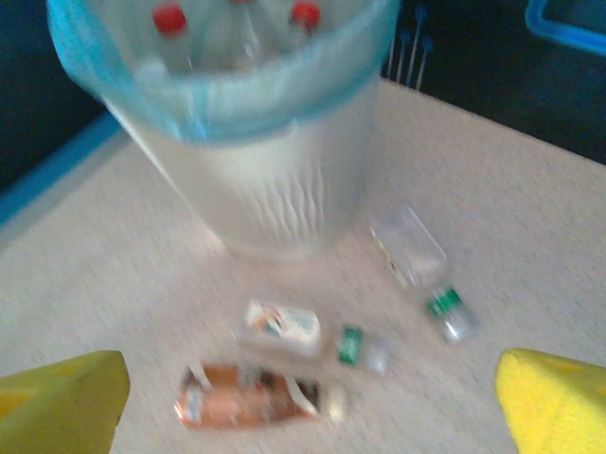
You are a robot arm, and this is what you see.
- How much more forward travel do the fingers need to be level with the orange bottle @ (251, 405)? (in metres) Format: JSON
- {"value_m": 0.174}
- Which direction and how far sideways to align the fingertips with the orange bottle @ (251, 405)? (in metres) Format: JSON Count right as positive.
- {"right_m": -0.053}
